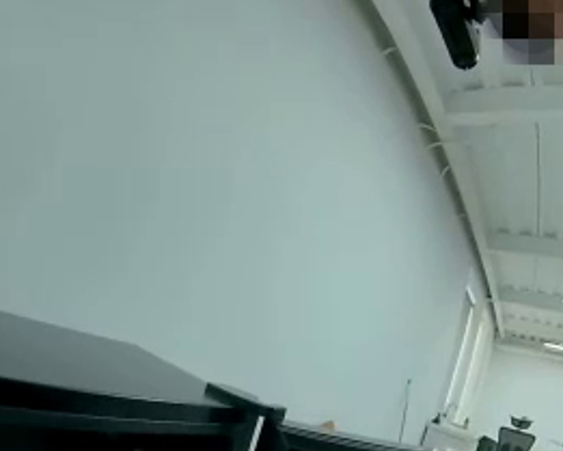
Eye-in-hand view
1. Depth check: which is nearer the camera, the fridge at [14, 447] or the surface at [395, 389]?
the fridge at [14, 447]
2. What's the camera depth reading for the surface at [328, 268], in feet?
roughly 4.5 feet
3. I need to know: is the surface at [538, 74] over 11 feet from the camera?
nope
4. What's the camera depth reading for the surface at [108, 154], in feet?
roughly 2.4 feet
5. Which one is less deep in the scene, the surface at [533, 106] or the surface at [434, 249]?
the surface at [533, 106]
